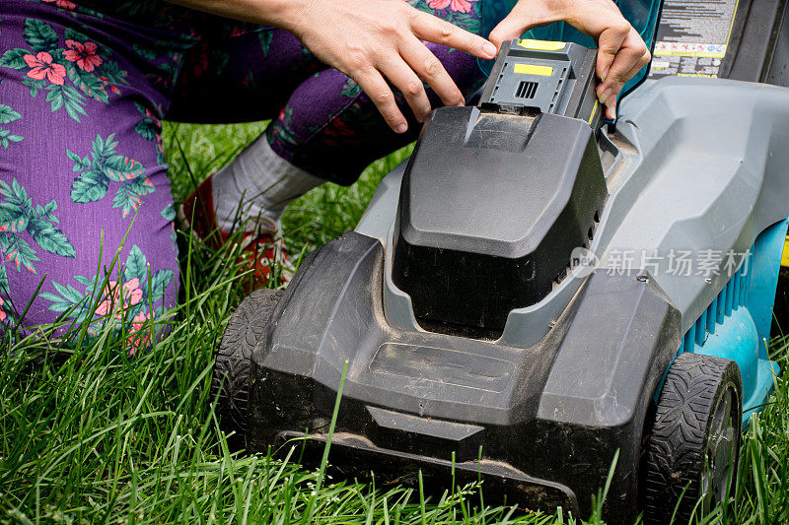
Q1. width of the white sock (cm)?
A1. Around 10 cm

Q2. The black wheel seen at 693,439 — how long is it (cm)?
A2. Around 13 cm

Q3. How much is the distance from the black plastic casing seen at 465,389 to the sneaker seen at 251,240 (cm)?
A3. Around 50 cm

